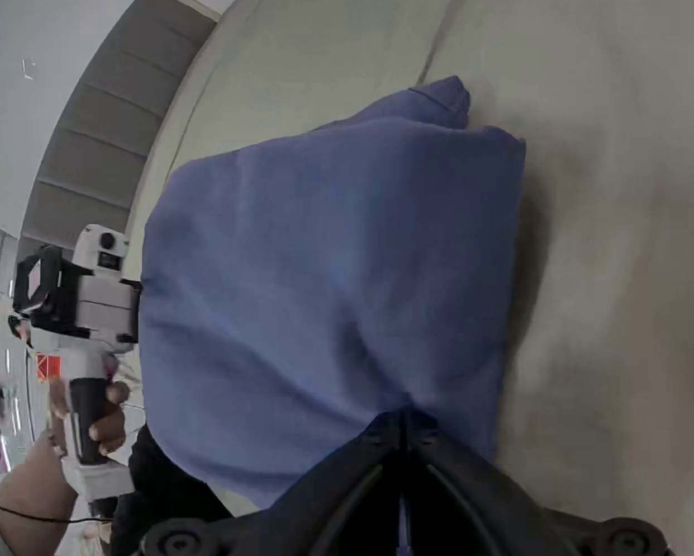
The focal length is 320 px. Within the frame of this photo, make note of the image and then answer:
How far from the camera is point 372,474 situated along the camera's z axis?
70 millimetres

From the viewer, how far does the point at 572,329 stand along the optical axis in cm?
7.0

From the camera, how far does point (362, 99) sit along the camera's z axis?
147 millimetres

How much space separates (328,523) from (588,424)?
0.231ft

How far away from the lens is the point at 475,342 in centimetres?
9.0

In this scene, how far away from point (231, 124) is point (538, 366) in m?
0.32

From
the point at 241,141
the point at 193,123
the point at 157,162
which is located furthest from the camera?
the point at 157,162

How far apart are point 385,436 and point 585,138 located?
0.11 metres

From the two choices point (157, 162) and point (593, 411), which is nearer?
point (593, 411)

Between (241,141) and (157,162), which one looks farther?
(157,162)

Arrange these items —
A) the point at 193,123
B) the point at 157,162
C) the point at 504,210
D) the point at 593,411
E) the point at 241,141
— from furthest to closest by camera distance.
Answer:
the point at 157,162 > the point at 193,123 > the point at 241,141 > the point at 504,210 > the point at 593,411

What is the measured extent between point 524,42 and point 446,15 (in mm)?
54

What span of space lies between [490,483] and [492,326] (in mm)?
48

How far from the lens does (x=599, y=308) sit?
65 mm

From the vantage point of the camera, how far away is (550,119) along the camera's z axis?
0.08 m

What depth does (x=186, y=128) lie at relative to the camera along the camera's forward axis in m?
0.44

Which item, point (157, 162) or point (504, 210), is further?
point (157, 162)

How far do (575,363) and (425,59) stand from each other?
0.466 ft

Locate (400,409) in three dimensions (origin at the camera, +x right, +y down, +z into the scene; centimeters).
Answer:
(1.6, 4.2, 9.5)

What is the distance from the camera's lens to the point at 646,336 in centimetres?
5.5

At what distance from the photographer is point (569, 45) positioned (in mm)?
78

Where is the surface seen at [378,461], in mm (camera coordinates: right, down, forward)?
(7, 47, 73)

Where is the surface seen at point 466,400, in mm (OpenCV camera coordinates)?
(36, 38, 88)
